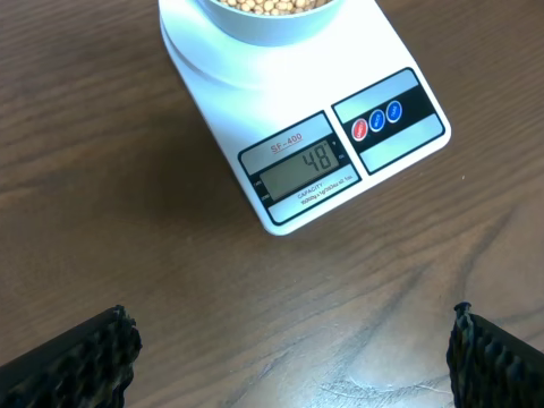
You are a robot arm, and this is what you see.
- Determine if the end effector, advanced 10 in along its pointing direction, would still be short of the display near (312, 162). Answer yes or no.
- no
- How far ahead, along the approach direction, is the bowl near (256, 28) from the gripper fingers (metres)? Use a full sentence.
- Only counting the approach direction, the bowl near (256, 28) is forward of the fingertip plane by 0.16 m.
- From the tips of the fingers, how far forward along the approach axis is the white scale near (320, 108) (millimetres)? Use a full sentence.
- The approach depth from the fingertips to the white scale near (320, 108) is about 185 mm.
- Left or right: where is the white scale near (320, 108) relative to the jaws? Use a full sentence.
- With respect to the fingers, the white scale near (320, 108) is located on the right.
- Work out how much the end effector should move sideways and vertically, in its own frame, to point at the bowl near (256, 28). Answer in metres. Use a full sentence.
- It's 0.02 m left and 0.07 m up in the gripper's frame.
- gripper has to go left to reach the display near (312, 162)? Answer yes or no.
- no
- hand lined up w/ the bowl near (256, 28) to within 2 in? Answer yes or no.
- no
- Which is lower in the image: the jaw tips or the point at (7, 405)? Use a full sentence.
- In the image, the point at (7, 405) appears lower than the jaw tips.
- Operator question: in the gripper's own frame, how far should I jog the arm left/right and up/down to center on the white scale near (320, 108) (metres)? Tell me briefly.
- Move 0.02 m right and 0.02 m up.
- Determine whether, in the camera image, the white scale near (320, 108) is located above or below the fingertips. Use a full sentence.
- The white scale near (320, 108) appears above the fingertips in the camera image.
